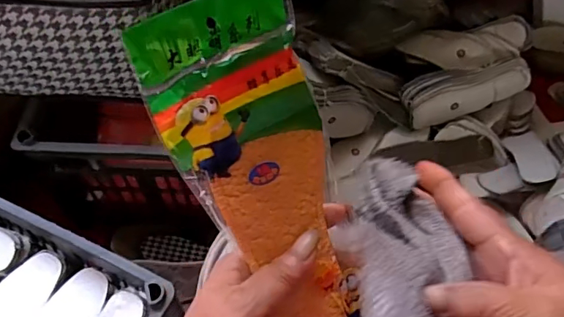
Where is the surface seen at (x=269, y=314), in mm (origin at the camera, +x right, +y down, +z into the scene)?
(-7, 82, 260)

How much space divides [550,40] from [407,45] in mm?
394

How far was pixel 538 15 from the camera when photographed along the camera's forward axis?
49.78 inches

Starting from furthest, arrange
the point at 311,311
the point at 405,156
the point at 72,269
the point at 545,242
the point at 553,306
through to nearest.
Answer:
the point at 405,156 → the point at 545,242 → the point at 72,269 → the point at 311,311 → the point at 553,306

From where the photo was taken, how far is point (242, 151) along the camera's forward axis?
268 millimetres

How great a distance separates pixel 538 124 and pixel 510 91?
0.115 m

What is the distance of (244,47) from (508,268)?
0.178 m

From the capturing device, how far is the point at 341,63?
2.954ft

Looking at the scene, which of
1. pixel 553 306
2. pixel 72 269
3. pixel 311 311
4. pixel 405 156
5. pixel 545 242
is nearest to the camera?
pixel 553 306

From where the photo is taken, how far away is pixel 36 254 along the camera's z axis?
0.654 m

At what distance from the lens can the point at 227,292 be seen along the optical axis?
264 millimetres

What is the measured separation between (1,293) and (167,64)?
53.3cm

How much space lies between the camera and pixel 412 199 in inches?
12.22

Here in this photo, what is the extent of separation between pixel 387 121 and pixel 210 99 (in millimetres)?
764

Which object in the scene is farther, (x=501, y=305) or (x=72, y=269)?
(x=72, y=269)

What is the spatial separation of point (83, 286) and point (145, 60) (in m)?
0.469

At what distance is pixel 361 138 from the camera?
3.208 feet

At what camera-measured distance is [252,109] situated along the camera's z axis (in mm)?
264

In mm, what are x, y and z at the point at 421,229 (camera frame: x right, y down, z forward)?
(83, 42, 301)

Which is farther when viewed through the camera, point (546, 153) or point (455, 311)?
point (546, 153)

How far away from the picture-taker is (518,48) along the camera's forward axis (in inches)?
39.49

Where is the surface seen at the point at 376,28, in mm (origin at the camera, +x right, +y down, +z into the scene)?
(202, -277, 1093)

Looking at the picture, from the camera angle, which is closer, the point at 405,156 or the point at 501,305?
the point at 501,305
